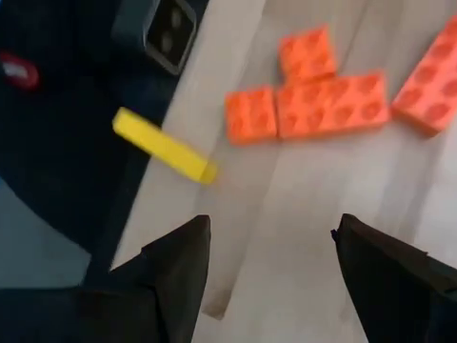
Input: Should the gripper move to the right or to the left in order to line up with the long yellow block seen at column 133, row 128?
Output: left
Input: Will moving the gripper forward by 20 centimeters overshoot the long yellow block seen at column 133, row 128 at the fingertips?
Output: yes
